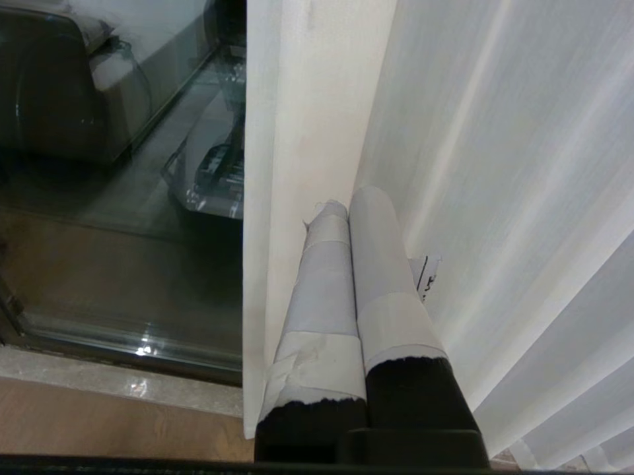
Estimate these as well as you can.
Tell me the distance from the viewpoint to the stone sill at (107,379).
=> 120.4 cm
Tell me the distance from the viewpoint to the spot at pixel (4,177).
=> 81.5 cm
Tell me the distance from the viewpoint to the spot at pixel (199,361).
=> 121.0 cm
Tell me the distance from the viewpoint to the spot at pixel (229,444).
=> 113.0 cm
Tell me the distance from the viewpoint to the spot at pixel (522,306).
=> 68.2 cm
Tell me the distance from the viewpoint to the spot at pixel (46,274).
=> 101.8 cm
